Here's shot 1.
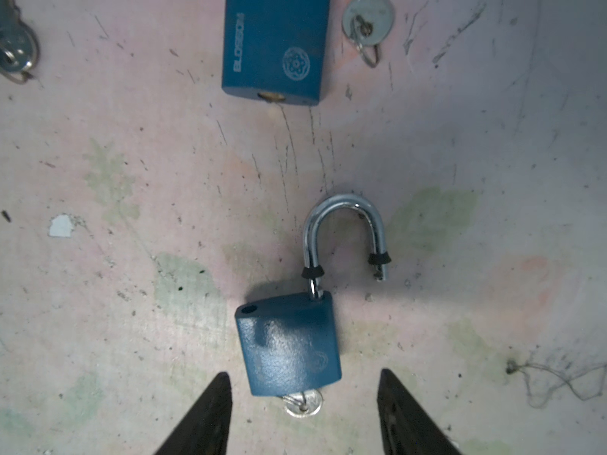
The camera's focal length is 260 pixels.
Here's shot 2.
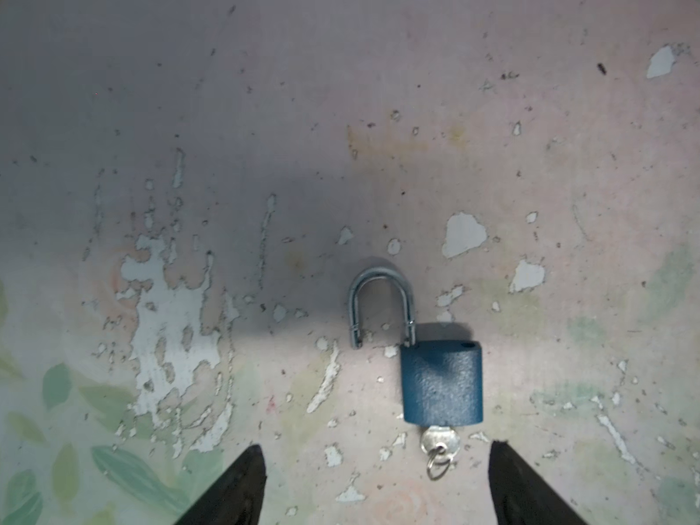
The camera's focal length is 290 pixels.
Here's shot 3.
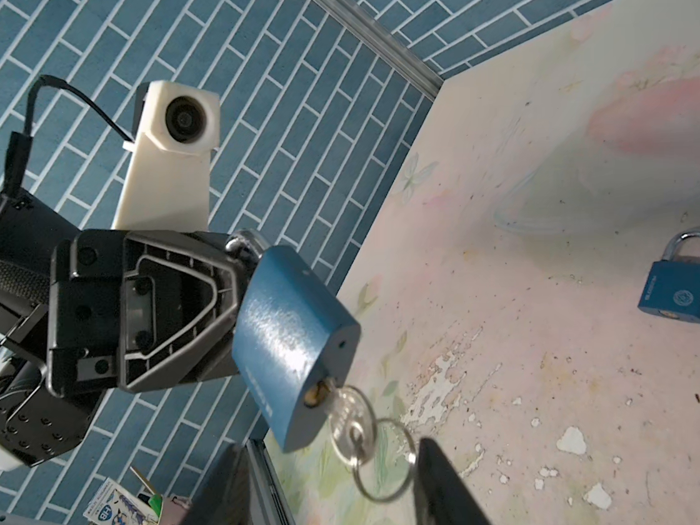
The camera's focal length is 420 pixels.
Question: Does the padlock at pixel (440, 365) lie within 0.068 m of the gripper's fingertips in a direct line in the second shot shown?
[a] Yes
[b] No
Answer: [a]

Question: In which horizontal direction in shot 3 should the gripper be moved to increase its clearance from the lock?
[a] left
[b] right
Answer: [a]

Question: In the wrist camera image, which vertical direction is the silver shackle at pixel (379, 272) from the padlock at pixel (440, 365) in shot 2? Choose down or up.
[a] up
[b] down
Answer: [a]

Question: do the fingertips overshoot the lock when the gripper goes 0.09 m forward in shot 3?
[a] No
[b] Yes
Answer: [a]

